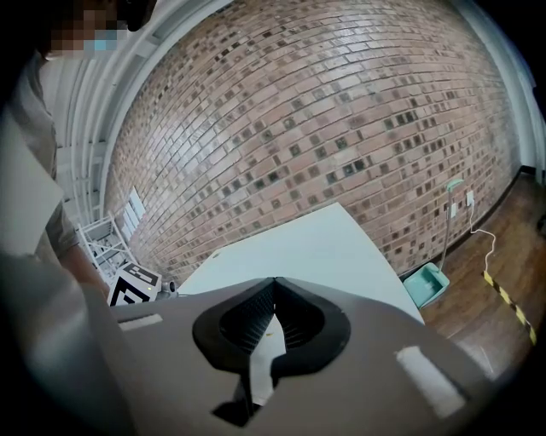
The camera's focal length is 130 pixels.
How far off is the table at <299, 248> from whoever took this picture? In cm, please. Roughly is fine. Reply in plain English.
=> The camera is 38 cm from the table at <299, 248>.
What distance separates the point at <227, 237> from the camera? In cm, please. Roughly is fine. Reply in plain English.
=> Estimated at 76 cm.
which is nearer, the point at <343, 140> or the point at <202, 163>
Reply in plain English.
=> The point at <343, 140>.
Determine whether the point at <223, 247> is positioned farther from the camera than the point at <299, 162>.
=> Yes.
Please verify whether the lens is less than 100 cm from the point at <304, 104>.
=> Yes.
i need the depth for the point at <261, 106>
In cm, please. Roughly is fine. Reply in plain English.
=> 47 cm or so.
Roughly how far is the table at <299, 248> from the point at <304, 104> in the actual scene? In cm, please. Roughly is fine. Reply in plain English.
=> About 58 cm, straight-line.
